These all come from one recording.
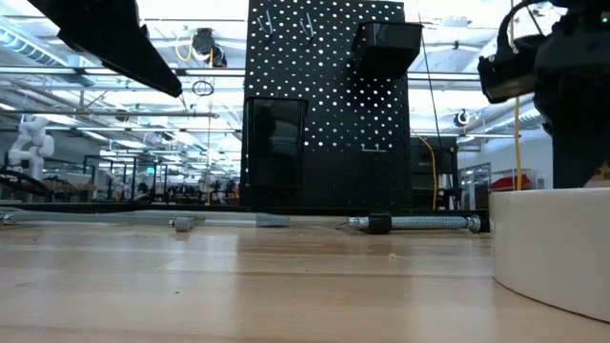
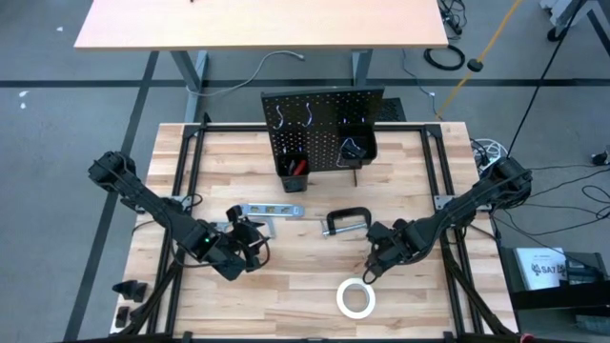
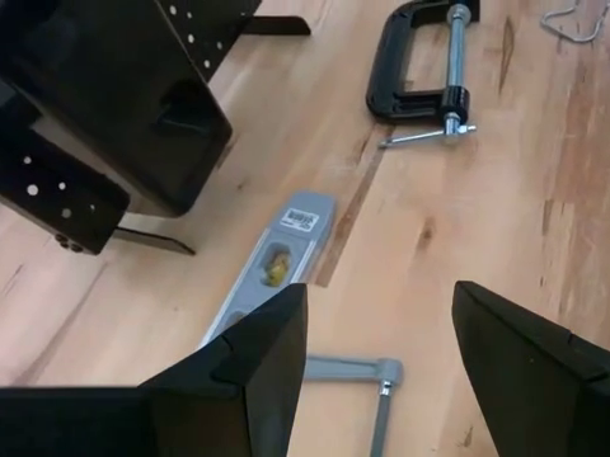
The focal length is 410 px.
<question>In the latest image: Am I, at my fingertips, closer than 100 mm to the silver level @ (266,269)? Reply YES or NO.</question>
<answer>NO</answer>
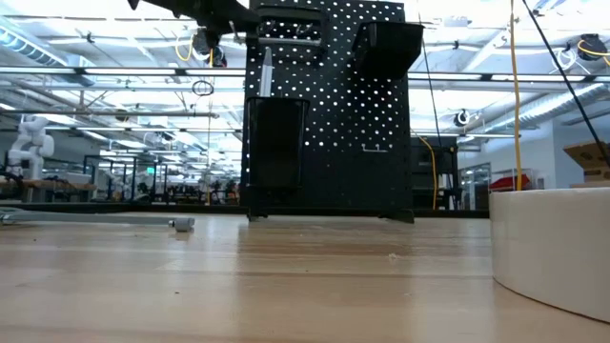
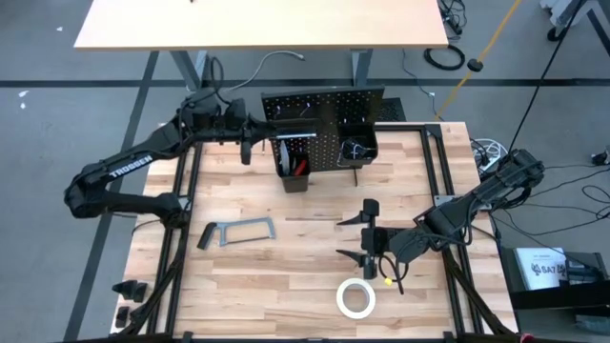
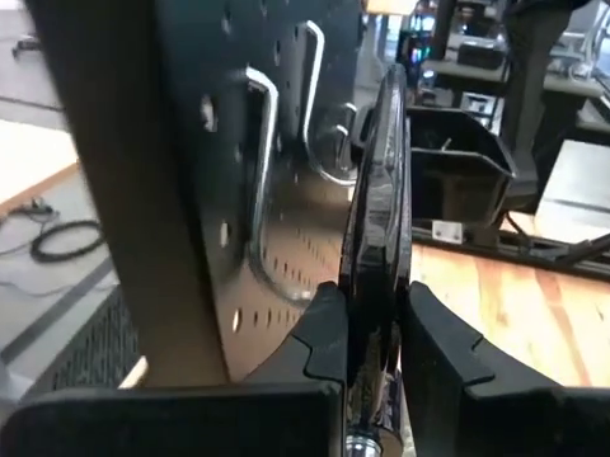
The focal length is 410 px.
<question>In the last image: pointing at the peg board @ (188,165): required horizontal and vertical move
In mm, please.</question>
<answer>Needs 37 mm left and 42 mm up to point at the peg board @ (188,165).</answer>
